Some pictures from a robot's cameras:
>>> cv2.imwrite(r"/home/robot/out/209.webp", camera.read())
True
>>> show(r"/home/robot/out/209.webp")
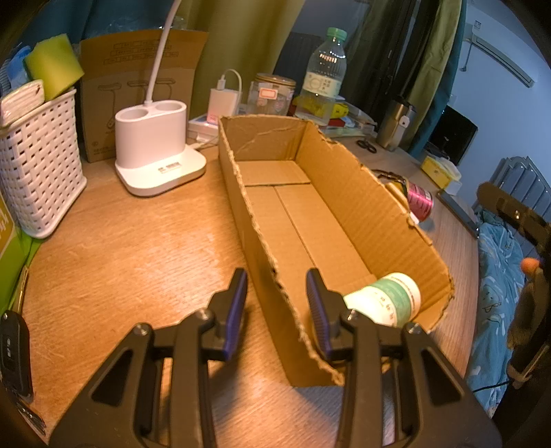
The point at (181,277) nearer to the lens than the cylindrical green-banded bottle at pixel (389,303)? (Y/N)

N

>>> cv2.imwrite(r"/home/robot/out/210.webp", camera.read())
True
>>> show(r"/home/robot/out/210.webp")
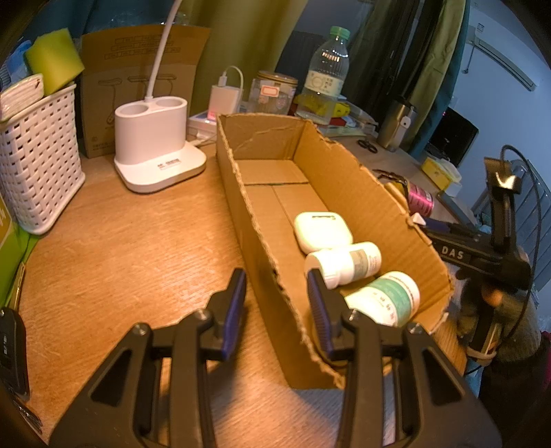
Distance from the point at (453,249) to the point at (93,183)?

14 inches

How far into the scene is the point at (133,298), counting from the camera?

5 inches

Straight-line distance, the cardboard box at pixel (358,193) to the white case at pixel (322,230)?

2 inches

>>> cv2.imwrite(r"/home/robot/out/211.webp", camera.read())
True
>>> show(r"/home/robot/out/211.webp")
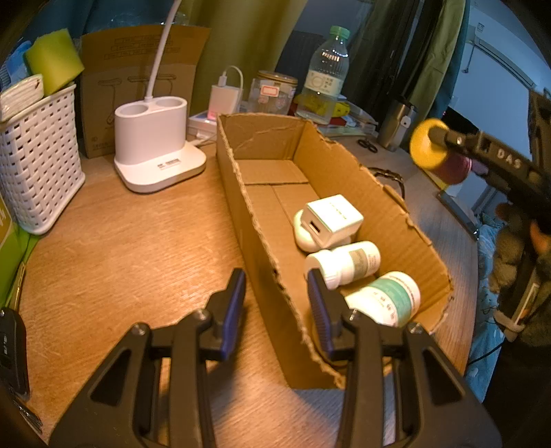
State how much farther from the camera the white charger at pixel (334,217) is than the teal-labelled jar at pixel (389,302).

2 inches

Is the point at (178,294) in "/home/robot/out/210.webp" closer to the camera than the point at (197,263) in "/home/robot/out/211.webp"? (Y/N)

Y

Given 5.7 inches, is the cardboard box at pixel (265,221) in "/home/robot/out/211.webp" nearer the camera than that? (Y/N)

N

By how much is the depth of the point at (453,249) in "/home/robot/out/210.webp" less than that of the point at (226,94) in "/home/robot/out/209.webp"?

5 inches

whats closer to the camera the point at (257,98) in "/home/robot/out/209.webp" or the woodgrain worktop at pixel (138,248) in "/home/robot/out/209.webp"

the woodgrain worktop at pixel (138,248) in "/home/robot/out/209.webp"

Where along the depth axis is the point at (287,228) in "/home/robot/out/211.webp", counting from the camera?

8 inches

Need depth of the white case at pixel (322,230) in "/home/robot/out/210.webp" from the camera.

7 inches

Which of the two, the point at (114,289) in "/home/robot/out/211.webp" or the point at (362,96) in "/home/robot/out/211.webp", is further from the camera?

the point at (362,96) in "/home/robot/out/211.webp"

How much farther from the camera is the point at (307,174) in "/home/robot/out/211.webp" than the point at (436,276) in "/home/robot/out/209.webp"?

6 inches

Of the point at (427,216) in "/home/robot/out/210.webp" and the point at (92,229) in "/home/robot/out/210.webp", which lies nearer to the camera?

the point at (92,229) in "/home/robot/out/210.webp"

